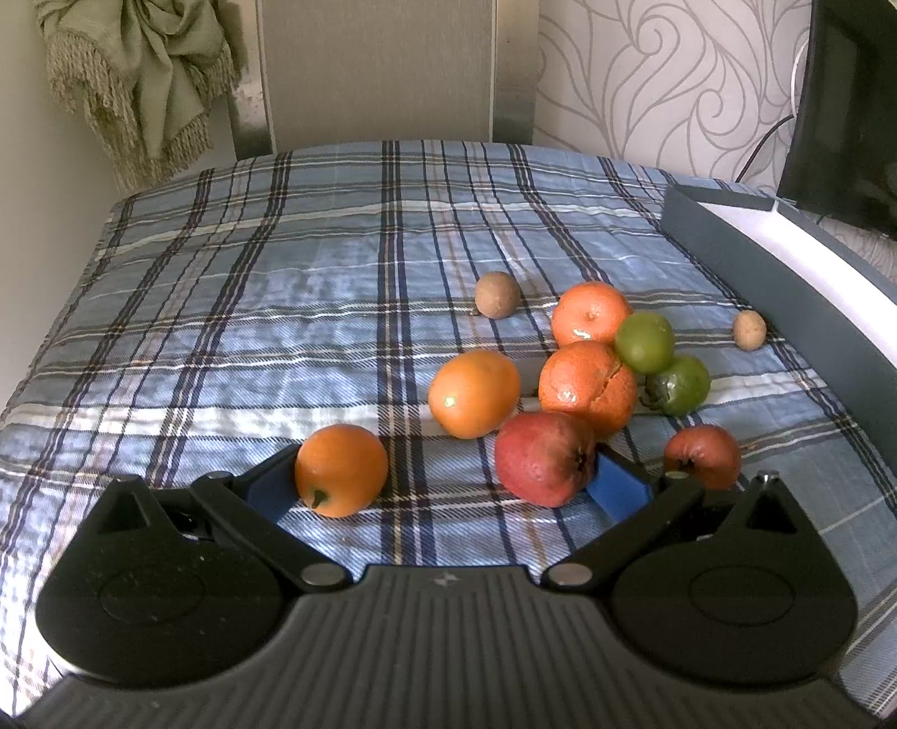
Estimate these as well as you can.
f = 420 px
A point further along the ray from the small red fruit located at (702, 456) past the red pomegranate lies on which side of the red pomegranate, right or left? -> left
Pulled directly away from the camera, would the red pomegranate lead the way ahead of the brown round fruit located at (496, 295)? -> no
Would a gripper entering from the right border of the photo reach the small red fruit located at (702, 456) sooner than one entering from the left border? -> yes
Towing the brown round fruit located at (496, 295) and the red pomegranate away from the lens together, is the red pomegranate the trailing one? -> yes
